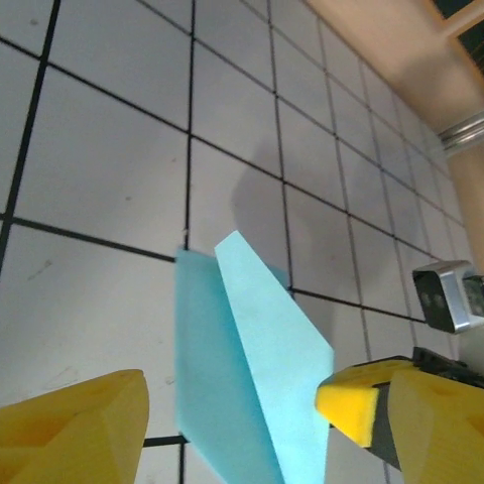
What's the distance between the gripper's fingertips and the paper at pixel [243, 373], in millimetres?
The fingertips are 168 mm from the paper at pixel [243, 373].
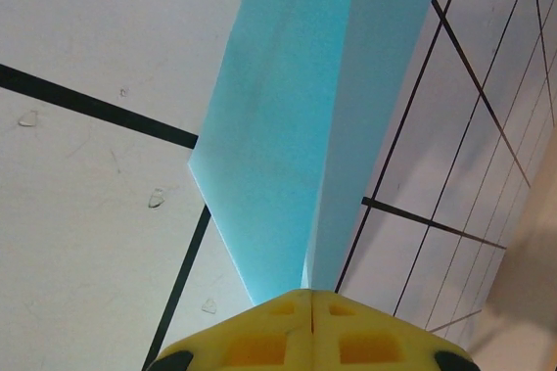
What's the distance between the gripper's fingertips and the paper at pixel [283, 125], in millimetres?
The fingertips are 58 mm from the paper at pixel [283, 125].
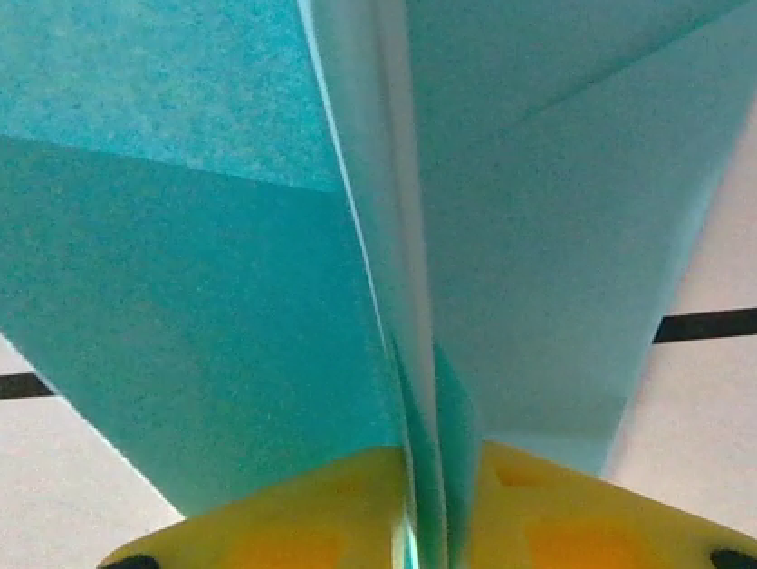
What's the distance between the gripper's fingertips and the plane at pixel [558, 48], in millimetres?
The fingertips are 58 mm from the plane at pixel [558, 48].
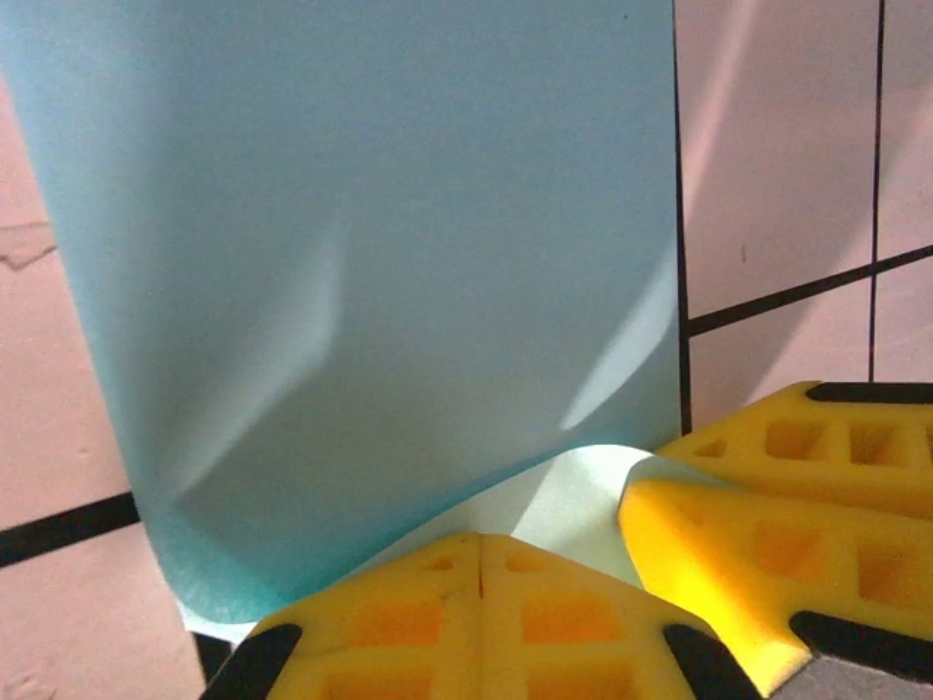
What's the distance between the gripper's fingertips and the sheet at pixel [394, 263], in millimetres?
The fingertips are 50 mm from the sheet at pixel [394, 263].
